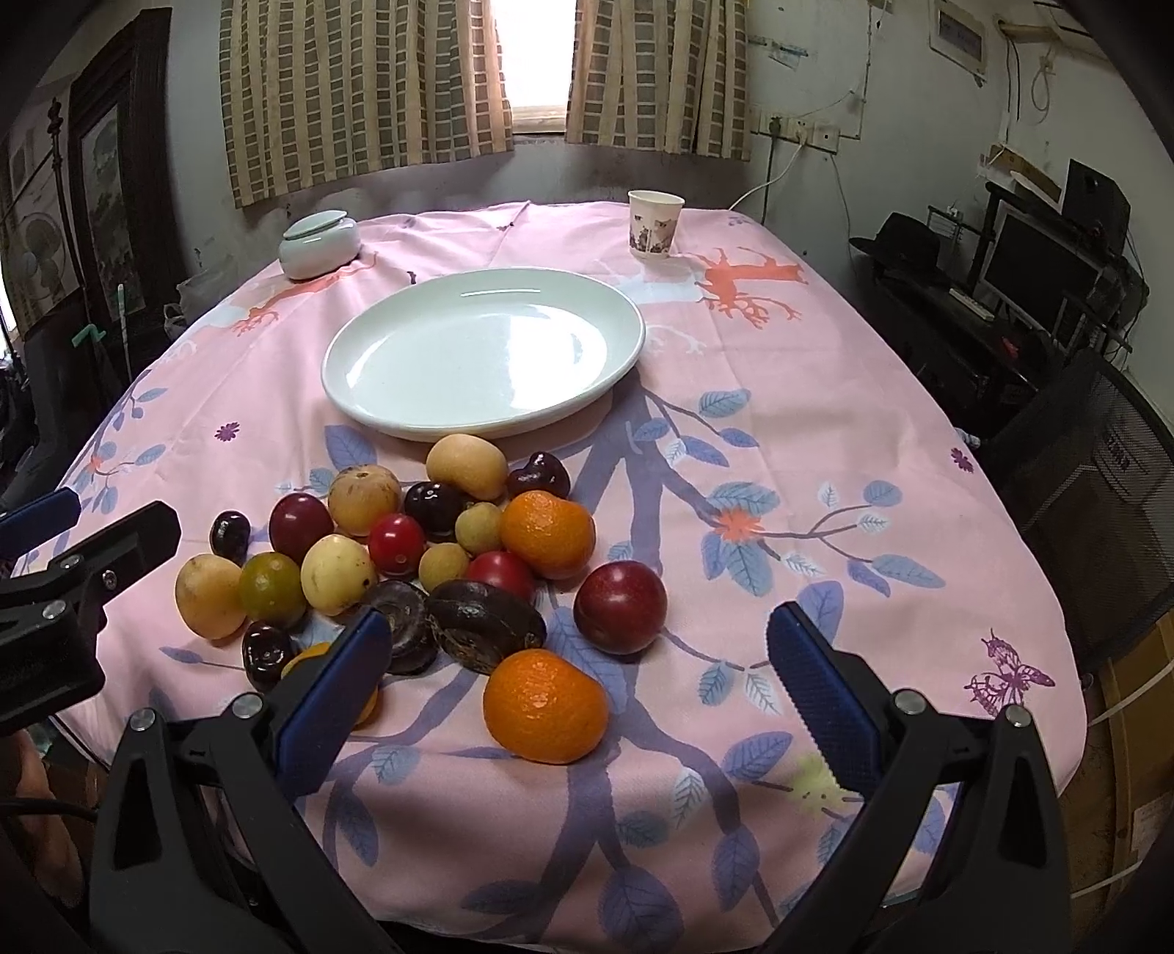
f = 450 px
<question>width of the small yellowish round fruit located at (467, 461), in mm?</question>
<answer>29 mm</answer>
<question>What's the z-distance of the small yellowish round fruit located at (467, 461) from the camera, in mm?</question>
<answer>231 mm</answer>
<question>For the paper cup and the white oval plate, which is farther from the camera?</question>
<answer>The paper cup</answer>
